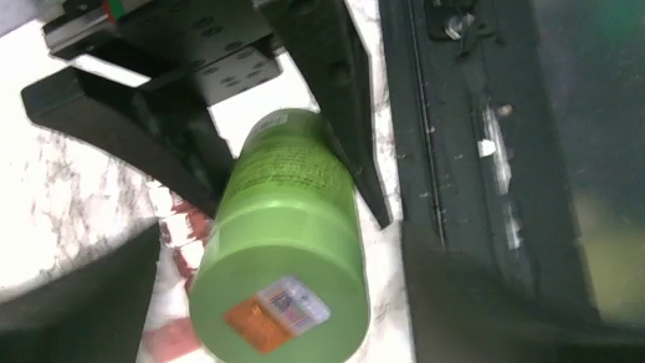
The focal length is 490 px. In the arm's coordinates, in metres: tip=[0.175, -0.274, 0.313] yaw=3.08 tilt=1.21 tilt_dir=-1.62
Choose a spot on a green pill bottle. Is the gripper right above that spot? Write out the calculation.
Green pill bottle: pixel (279, 296)
Going straight down, the gripper lands at: (282, 232)
Error right in the picture: about 0.000 m
Error up in the picture: about -0.020 m
Picture right, in the arm's axes = (cos(yaw), sin(yaw)) = (cos(3.08), sin(3.08)) = (-0.998, 0.062)
Picture up, in the arm's axes = (-sin(yaw), cos(yaw)) = (-0.062, -0.998)
Move = error right * picture right + error up * picture up = 0.000 * (-0.998, 0.062) + (-0.020) * (-0.062, -0.998) = (0.001, 0.020) m
New position = tip + move = (0.175, -0.274) + (0.001, 0.020) = (0.176, -0.254) m
Length of the move = sqrt(0.001^2 + 0.020^2) = 0.02002 m
Lined up (within 0.02 m)? 0.02002 >= 0.02, so no
